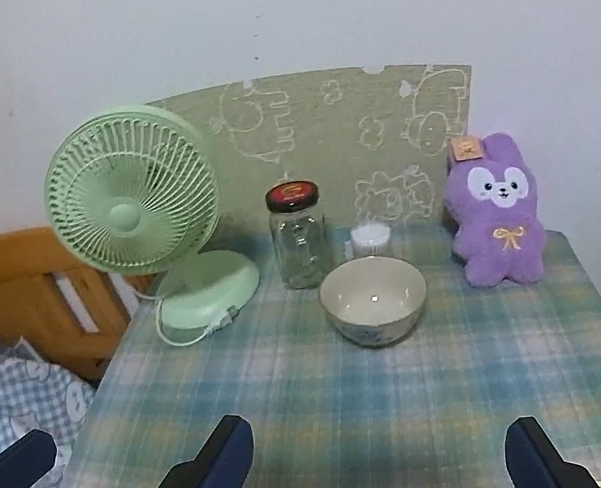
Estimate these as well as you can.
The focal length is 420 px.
**Report the depth value at the surface at (415,426). Answer in a sentence.**
The z-distance from the camera to the surface at (415,426) is 14.8 in.

**I need the actual distance from the surface at (331,483) to the surface at (204,9), not the on-screen one. Answer in a sentence.**
A straight line from the surface at (331,483) to the surface at (204,9) would be 24.2 in long.

**what is distance of the surface at (331,483) to the camera
Answer in a sentence.**
The surface at (331,483) appears at a camera distance of 13.5 in.

**Looking at this photo, what's the depth of the surface at (204,9)? Answer in a sentence.**
From where the picture was taken, the surface at (204,9) is about 20.6 in away.

**Checking: how far is the surface at (71,472) from my camera right now? Tell me briefly.**
The depth of the surface at (71,472) is 15.5 in.

